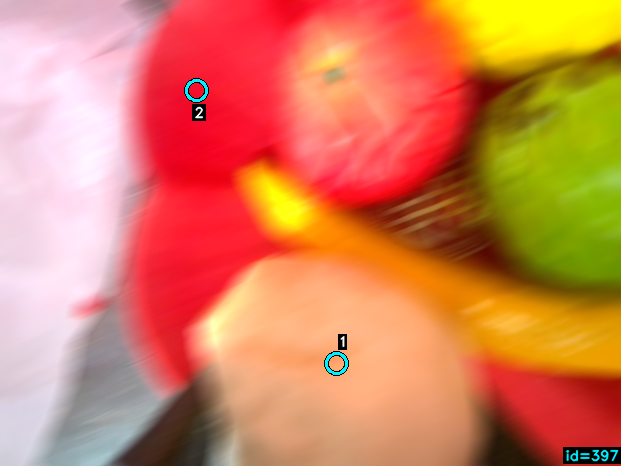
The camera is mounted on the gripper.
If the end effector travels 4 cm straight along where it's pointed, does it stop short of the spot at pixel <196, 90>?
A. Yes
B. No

A

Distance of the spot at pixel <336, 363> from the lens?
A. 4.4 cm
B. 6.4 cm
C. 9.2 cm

B

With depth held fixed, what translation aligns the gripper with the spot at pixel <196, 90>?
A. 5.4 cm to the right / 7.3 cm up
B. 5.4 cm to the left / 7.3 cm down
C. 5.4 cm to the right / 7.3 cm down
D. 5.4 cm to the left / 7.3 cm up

D

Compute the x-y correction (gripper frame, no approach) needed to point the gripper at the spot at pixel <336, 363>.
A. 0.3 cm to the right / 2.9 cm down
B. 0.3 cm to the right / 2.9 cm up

B

